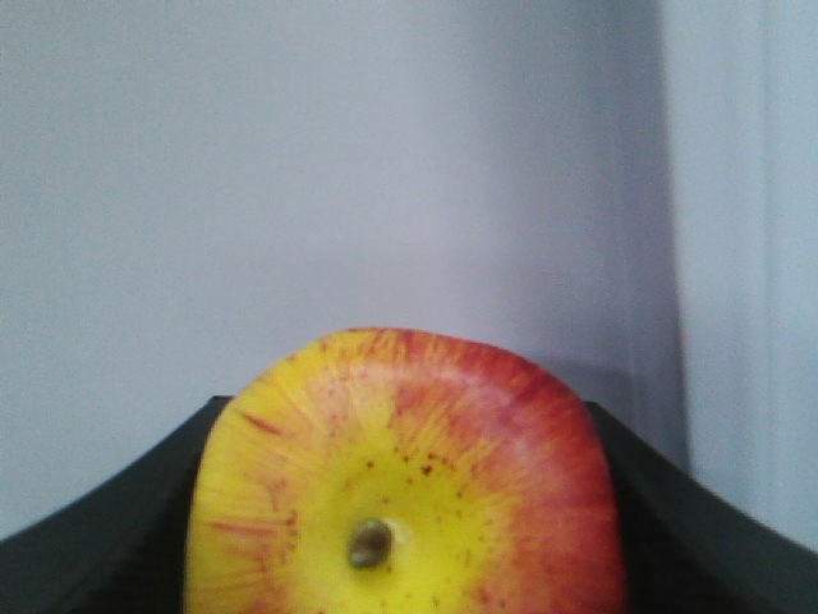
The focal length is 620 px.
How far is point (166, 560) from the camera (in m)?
0.081
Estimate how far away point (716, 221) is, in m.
0.091
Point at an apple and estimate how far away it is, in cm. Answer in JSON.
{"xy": [399, 472], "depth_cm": 8.6}
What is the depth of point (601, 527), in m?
0.079
